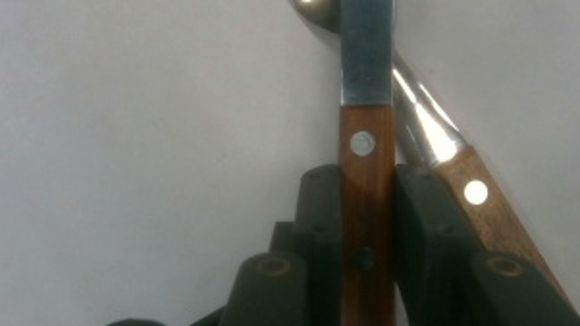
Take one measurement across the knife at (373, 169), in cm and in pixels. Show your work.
True span ≈ 1.1 cm
Edge pixels: (342, 169), (394, 169)
Apparent span = 394 - 342 = 52 px
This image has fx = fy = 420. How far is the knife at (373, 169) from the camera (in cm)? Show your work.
Distance = focal length × true span / apparent span = 420 × 1.1 / 52 = 8.9 cm
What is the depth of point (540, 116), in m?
0.120
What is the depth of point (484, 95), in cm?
12.1
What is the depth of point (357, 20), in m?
0.091
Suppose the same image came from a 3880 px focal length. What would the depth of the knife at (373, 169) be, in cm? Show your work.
Distance = focal length × true span / apparent span = 3880 × 1.1 / 52 = 82.1 cm
